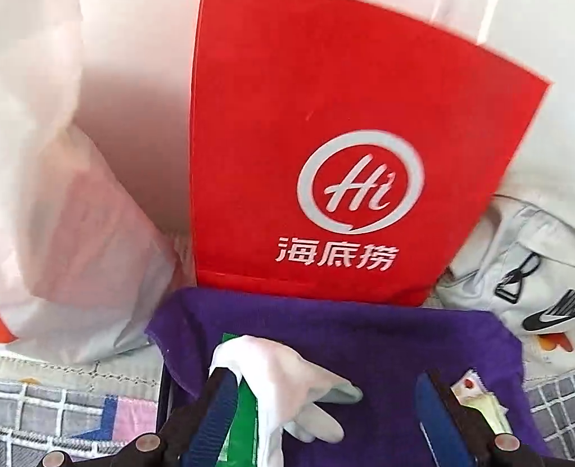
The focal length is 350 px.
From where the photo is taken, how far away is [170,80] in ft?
0.89

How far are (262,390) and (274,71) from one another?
0.627ft

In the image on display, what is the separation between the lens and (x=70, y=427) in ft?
0.67

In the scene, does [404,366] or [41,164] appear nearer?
[41,164]

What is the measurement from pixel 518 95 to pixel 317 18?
13.8 cm

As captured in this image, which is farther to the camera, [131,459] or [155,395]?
[155,395]

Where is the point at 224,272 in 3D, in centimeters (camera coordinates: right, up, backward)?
(-5.3, -3.2, -28.4)

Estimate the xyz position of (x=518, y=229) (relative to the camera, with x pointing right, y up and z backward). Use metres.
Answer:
(0.226, 0.012, -0.287)

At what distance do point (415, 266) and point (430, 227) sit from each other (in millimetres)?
45

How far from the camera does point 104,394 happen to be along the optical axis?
9.16 inches

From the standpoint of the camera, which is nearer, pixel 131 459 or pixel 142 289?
pixel 131 459

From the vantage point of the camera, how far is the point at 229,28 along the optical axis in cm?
15.6

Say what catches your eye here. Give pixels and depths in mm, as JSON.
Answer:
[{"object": "green packet", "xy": [240, 434], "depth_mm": 225}, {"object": "red paper bag", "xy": [334, 120], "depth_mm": 194}, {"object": "purple cloth", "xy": [361, 340], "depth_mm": 305}, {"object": "white glove", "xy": [287, 384], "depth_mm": 202}, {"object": "white Nike bag", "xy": [546, 288], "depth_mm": 299}]

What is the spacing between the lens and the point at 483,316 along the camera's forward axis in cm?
31.9

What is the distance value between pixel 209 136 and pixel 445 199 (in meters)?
0.17

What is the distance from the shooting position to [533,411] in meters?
0.27

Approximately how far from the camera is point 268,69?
173mm

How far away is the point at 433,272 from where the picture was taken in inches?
11.54
